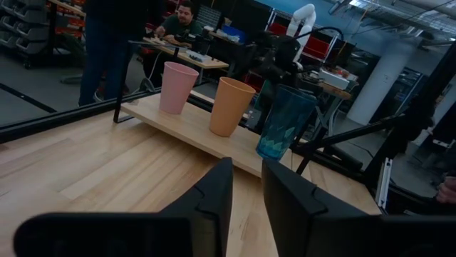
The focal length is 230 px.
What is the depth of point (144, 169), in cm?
41.2
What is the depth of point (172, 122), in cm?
52.0
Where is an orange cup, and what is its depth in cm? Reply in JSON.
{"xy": [235, 92], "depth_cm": 48.8}
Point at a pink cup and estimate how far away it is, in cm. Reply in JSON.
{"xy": [179, 74], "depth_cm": 50.9}
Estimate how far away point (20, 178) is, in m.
0.304
